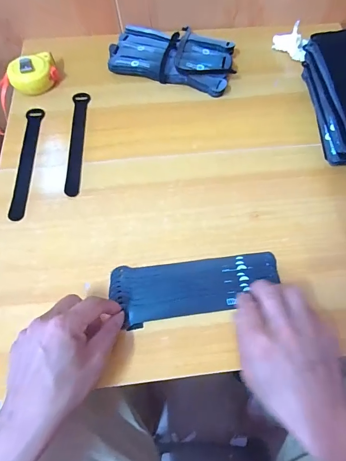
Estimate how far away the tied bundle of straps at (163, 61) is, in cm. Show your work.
Opposite edges: (112, 43), (235, 72)
Physical size ≈ 21.7 cm
Size in pixels = √((235 − 112)² + (72 − 43)²) = 126 px
Focal length ≈ 320 px
Distance = focal length × physical size ÷ size in pixels = 320 × 21.7 ÷ 126 = 55.1 cm
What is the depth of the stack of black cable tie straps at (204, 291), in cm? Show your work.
Opposite edges: (109, 297), (276, 262)
Physical size ≈ 20.7 cm
Size in pixels = √((276 − 109)² + (297 − 262)²) = 171 px
Distance = focal length × physical size ÷ size in pixels = 320 × 20.7 ÷ 171 = 38.7 cm
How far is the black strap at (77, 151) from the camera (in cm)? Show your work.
Opposite edges: (81, 92), (72, 197)
Physical size ≈ 15.9 cm
Size in pixels = √((81 − 72)² + (197 − 92)²) = 105 px
Distance = focal length × physical size ÷ size in pixels = 320 × 15.9 ÷ 105 = 48.5 cm
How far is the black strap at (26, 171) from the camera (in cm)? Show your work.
Opposite edges: (36, 108), (13, 221)
Physical size ≈ 16.8 cm
Size in pixels = √((36 − 13)² + (221 − 108)²) = 115 px
Distance = focal length × physical size ÷ size in pixels = 320 × 16.8 ÷ 115 = 46.7 cm
